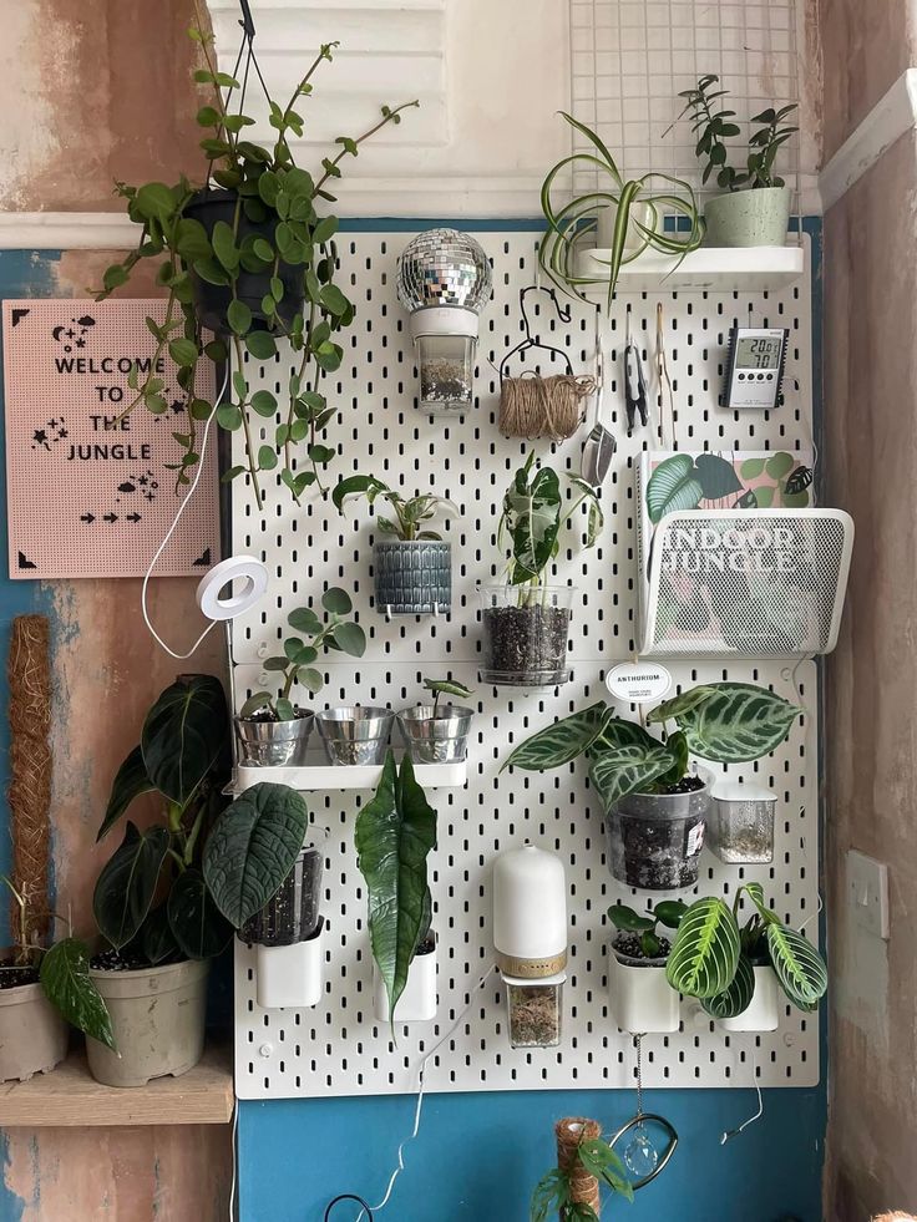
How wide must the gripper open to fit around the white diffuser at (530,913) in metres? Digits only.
0.1

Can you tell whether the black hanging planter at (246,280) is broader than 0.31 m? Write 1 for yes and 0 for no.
0

